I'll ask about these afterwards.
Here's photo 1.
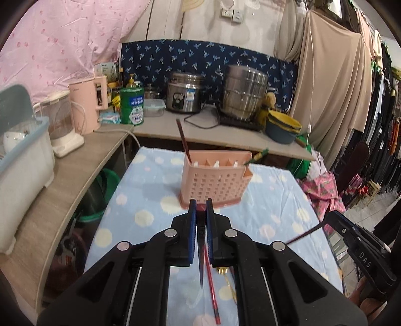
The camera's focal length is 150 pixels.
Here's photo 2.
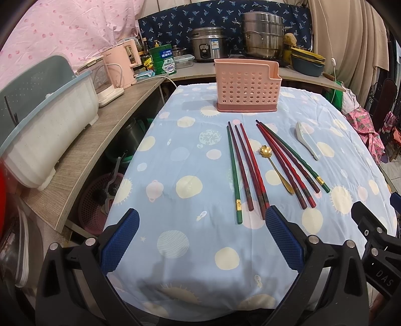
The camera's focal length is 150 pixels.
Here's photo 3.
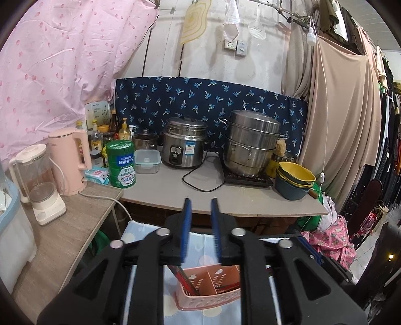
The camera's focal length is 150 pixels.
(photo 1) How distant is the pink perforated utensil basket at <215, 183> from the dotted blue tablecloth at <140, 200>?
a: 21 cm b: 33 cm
a: 21 cm
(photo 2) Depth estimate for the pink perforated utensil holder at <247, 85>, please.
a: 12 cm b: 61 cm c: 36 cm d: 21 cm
c: 36 cm
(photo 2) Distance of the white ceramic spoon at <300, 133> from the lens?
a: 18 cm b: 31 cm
b: 31 cm
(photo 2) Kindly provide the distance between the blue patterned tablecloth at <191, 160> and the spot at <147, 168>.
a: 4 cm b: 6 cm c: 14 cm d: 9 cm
d: 9 cm
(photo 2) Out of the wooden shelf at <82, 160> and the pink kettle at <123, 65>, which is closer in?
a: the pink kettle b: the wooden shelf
b: the wooden shelf
